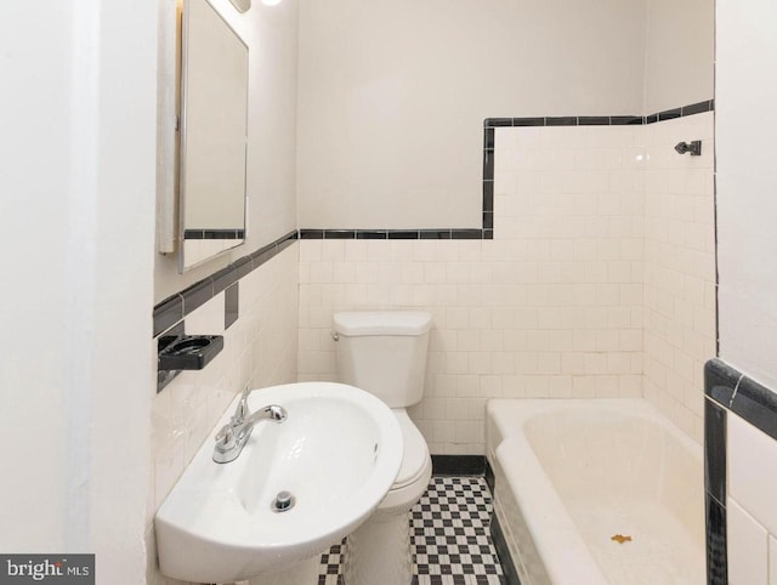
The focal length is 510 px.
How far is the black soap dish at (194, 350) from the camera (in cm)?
89.6
